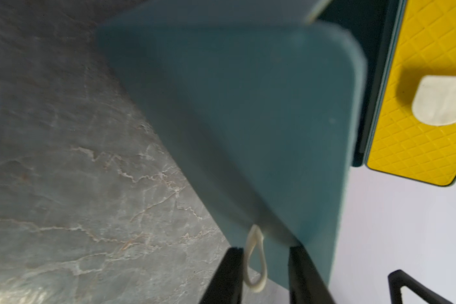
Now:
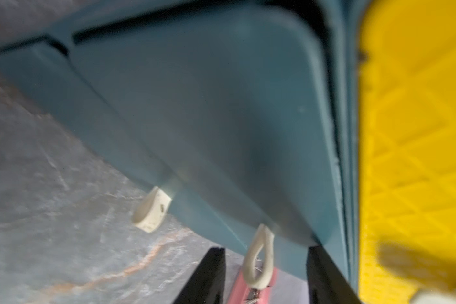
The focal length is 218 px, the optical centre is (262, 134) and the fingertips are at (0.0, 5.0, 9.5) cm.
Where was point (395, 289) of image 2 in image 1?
[402, 115]
